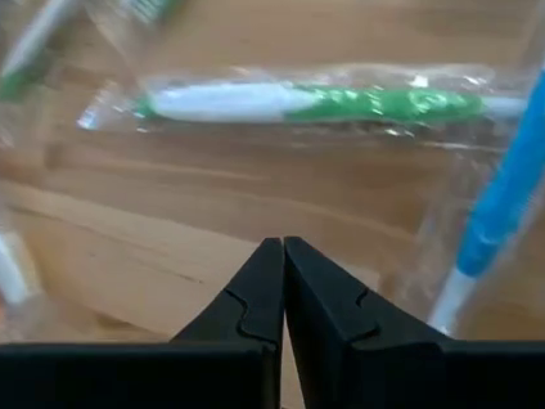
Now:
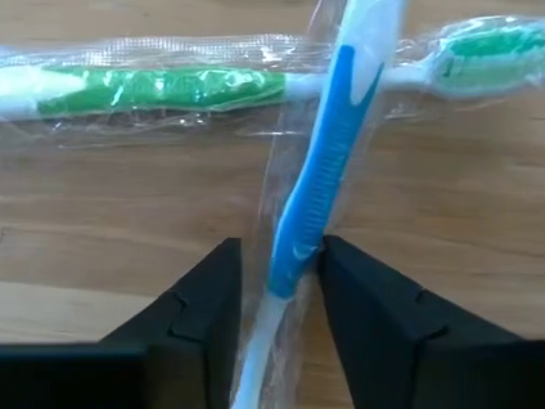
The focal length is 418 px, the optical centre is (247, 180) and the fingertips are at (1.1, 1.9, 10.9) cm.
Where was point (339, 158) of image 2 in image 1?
[539, 165]
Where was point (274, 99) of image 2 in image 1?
[473, 118]
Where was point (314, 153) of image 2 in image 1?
[516, 159]
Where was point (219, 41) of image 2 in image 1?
[427, 68]
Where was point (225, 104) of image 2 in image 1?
[431, 120]
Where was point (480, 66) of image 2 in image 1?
out of view
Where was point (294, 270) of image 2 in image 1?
[485, 253]
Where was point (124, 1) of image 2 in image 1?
[352, 33]
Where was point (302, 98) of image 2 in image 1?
[499, 118]
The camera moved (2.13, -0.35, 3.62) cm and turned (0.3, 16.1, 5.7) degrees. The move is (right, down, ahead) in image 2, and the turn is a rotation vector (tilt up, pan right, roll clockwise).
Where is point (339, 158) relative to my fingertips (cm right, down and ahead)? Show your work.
In image 1: (539, 165)
Lens distortion: small
With the camera's turn undone = (539, 165) rotated by (-0.3, -16.1, -5.7) degrees = (387, 149)
Shift in x = 387 - 339 = 48 px
Pixels from centre = 387 - 247 = 140 px
Depth = (focal length · move right - pixels from centre · move ahead) / shift = (418 · 2.13 - 140 · 3.62) / 48 = (890.34 - 506.8) / 48 = 383.54 / 48 = 8.0 cm
Right of the camera = (x - centre x) · depth / focal length = (339 - 247) · 8.0 / 418 = 1.8 cm
Down from the camera = (y - centre y) · depth / focal length = (158 - 180) · 8.0 / 418 = -0.4 cm
Offset = (right, down, depth) - fingertips = (1.8, -0.4, 8.0) - (1.1, 1.9, 10.9) = (0.7, -2.3, -2.9) cm
Between the fingers? no
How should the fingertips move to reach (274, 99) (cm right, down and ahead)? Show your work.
In image 1: (473, 118)
Lens distortion: small
With the camera's turn undone = (473, 118) rotated by (-0.3, -16.1, -5.7) degrees = (332, 112)
Shift in x = 332 - 274 = 58 px
Pixels from centre = 332 - 247 = 85 px
Depth = (focal length · move right - pixels from centre · move ahead) / shift = (418 · 2.13 - 85 · 3.62) / 58 = (890.34 - 307.7) / 58 = 582.64 / 58 = 10.0 cm
Right of the camera = (x - centre x) · depth / focal length = (274 - 247) · 10.0 / 418 = 0.6 cm
Down from the camera = (y - centre y) · depth / focal length = (99 - 180) · 10.0 / 418 = -1.9 cm
Offset = (right, down, depth) - fingertips = (0.6, -1.9, 10.0) - (1.1, 1.9, 10.9) = (-0.5, -3.8, -0.9) cm
Between the fingers? no
